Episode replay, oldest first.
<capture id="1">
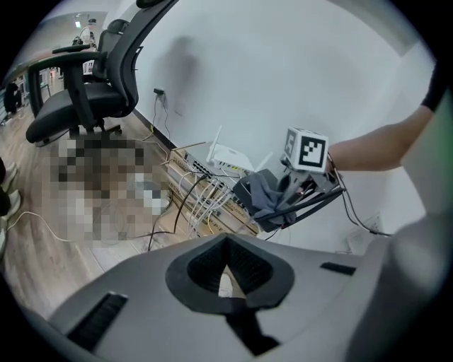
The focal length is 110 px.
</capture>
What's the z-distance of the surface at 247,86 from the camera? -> 38.4 cm.
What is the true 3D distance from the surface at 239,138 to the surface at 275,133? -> 17.9 cm.
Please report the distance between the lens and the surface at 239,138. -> 52.2 cm.
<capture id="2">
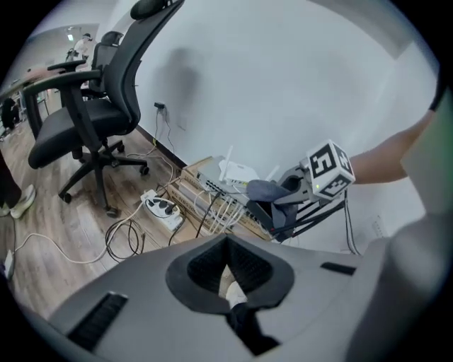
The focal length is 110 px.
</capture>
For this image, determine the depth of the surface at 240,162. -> 59.4 cm.
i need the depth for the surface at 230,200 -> 37.6 cm.
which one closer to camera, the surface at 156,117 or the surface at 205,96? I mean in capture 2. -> The surface at 205,96.
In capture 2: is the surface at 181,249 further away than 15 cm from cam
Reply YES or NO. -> NO.
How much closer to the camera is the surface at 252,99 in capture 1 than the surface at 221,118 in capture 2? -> 12.2 cm.
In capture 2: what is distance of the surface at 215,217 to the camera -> 43.9 cm.
